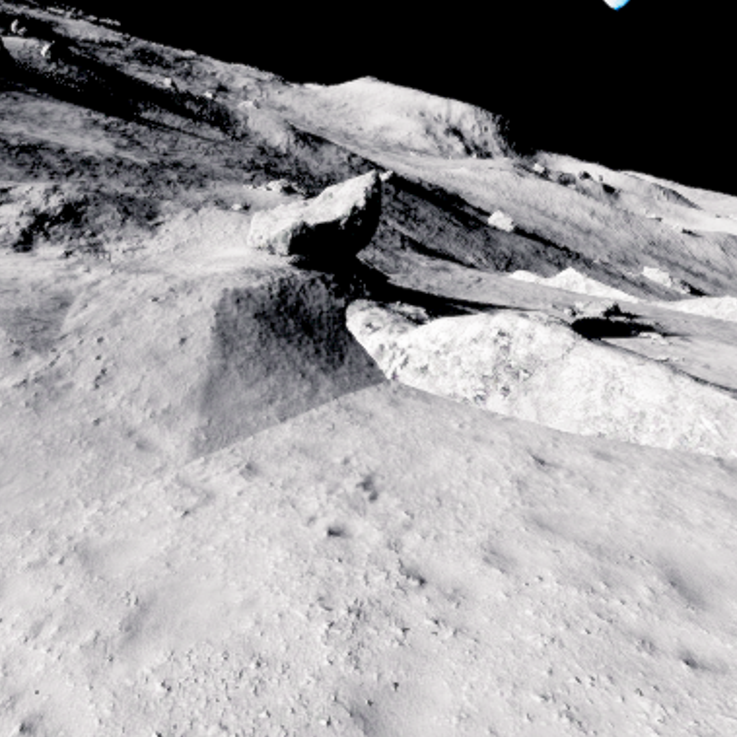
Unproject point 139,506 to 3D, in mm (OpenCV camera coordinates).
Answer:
(-3366, 2037, 8784)

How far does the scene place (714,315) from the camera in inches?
1401

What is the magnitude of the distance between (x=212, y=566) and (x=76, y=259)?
1638 cm

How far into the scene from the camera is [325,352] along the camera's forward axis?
1474cm

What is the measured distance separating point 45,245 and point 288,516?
17.8m

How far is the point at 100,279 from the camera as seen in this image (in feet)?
59.1

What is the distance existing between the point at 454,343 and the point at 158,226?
707 inches

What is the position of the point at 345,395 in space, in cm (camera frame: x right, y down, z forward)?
(-53, 64, 1344)

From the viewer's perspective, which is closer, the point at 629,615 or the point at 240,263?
the point at 629,615

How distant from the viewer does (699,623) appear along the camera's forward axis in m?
6.31

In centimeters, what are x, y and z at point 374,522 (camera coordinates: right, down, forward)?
(7, 214, 840)

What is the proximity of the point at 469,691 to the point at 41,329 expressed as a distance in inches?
487

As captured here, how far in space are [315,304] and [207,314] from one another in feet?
11.2

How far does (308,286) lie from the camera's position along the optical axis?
17.5m

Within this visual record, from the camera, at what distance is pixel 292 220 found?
62.5 ft

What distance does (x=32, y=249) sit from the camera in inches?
827

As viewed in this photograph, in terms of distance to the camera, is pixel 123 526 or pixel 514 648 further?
pixel 123 526

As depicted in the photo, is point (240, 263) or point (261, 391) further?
point (240, 263)

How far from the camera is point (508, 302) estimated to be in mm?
32544

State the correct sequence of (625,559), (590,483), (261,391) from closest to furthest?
(625,559), (590,483), (261,391)

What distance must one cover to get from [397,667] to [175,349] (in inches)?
358

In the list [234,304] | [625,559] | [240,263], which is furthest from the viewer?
[240,263]

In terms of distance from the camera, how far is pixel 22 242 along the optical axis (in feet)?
70.4
